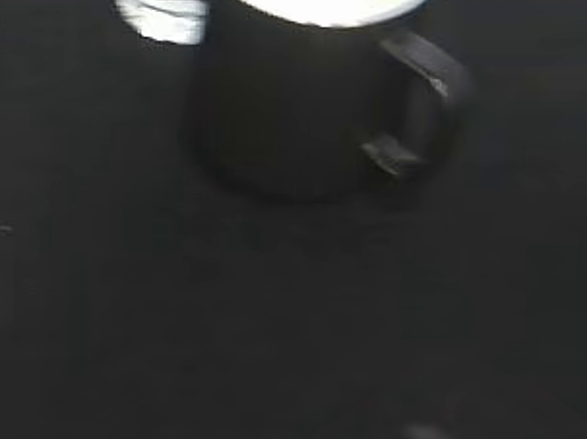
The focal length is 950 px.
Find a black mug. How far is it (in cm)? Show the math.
Location: (308, 43)
Edges: (198, 46), (438, 46)
Span in pixels = 438 - 198 = 240 px
True span ≈ 7.0 cm
Depth = focal length · true span / span in pixels = 950 · 7.0 / 240 = 27.7 cm
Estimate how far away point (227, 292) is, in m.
0.290
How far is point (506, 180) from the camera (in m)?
0.323
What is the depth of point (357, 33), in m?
0.260
